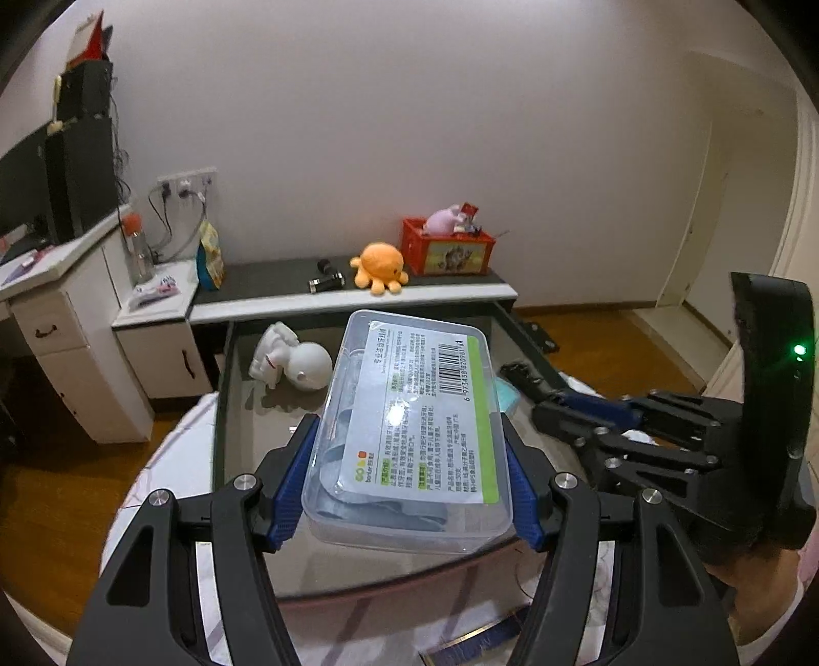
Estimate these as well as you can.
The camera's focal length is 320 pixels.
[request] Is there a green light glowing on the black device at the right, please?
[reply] Yes, there is.
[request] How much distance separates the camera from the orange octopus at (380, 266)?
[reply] I'd say 101.9 centimeters.
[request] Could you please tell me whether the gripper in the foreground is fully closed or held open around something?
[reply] Held open around something
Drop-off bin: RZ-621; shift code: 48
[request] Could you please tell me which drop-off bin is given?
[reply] RZ-621
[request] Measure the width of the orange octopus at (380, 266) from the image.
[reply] About 17.5 centimeters across.
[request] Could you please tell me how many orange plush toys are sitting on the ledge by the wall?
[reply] There is one orange plush toy on the ledge.
